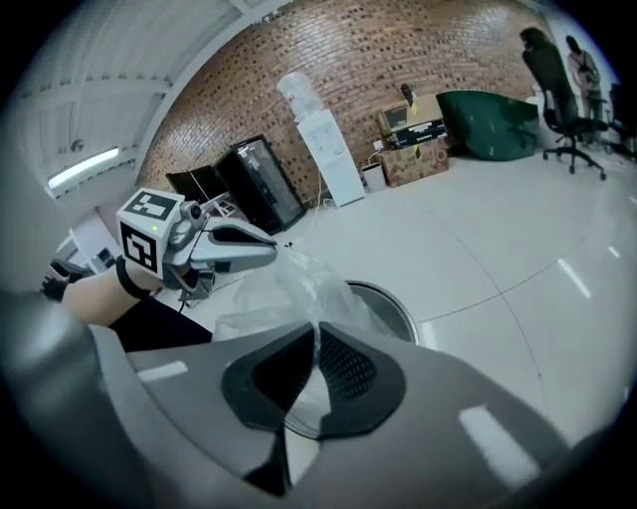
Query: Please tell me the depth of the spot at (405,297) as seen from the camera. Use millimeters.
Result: 475 mm.
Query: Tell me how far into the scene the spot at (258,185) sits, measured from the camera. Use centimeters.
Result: 144.8 cm.
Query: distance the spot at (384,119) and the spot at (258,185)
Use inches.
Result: 53.8 in.
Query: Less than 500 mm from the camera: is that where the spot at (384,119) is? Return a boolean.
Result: False
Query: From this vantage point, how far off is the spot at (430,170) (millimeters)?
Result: 1081 mm.
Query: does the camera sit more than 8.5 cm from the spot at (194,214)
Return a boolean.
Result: True
